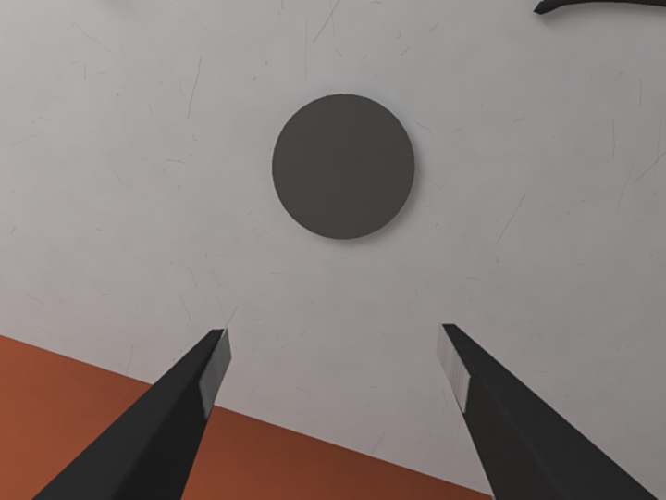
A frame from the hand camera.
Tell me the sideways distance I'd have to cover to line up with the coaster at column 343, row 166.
right 0.9 cm
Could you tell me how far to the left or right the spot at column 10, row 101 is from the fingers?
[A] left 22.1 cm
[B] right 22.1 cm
A
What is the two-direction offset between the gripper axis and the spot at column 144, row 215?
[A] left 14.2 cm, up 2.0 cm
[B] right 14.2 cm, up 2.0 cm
A
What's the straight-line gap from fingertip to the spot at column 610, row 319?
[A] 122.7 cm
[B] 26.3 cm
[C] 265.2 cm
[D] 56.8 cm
B
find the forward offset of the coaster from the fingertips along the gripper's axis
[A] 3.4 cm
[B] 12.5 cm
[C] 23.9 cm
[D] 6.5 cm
B
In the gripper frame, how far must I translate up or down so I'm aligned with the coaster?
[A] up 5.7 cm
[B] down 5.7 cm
A
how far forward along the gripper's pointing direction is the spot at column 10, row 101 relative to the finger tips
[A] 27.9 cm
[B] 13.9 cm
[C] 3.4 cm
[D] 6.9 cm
B
